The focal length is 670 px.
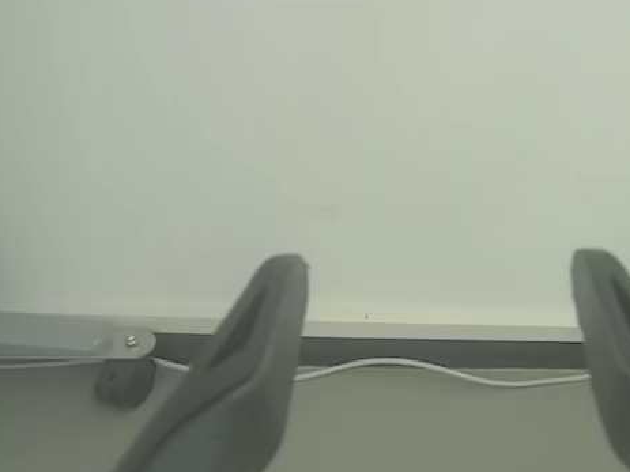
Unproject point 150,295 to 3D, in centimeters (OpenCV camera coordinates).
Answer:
(-18.0, 6.7, 79.9)

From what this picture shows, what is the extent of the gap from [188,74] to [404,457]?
0.44 meters

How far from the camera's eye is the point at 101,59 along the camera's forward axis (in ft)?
2.11

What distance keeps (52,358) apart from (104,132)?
306 mm

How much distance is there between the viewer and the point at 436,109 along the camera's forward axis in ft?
2.08

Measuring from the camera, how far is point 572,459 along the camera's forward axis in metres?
0.68

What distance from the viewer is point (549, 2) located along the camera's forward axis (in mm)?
563

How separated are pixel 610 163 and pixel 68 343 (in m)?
0.61

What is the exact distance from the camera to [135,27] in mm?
621

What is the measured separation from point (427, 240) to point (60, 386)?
1.470ft

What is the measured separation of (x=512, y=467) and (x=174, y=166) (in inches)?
18.38

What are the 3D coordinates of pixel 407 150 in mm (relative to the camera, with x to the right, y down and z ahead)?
(94, -87, 661)

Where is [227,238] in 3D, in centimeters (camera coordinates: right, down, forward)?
(-8.9, 0.2, 74.3)

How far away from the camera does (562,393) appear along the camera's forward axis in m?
0.76

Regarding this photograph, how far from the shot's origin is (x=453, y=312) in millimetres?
772

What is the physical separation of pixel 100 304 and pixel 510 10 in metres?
0.55

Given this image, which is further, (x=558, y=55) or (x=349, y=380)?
(x=349, y=380)

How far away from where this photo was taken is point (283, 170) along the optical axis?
0.69m

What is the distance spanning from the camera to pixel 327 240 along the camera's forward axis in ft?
2.40

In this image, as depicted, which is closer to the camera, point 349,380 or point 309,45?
point 309,45
